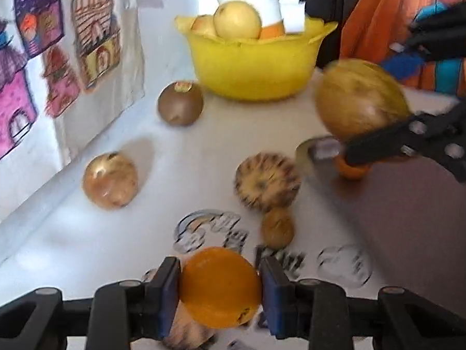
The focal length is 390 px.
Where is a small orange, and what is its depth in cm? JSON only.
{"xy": [220, 286], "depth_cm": 13.8}
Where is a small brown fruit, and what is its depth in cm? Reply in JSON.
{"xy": [182, 99], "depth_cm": 43.3}
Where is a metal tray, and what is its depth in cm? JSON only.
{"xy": [444, 239], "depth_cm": 27.7}
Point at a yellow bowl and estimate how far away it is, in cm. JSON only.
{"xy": [274, 68], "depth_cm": 45.4}
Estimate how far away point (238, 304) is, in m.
0.14
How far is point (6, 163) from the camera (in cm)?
25.2
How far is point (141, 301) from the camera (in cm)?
10.5
